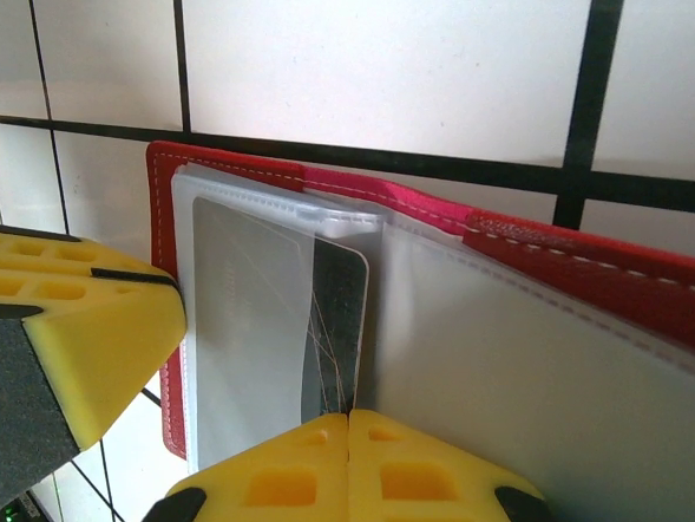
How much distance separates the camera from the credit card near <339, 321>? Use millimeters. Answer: approx. 87 mm
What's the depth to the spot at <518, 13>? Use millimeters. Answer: approx. 68 mm
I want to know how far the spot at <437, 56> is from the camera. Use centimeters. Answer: approx. 7.7 cm
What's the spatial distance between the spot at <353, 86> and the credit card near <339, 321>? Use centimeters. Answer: approx. 4.4 cm
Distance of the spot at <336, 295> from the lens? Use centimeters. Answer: approx. 8.7 cm
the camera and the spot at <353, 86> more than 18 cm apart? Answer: no
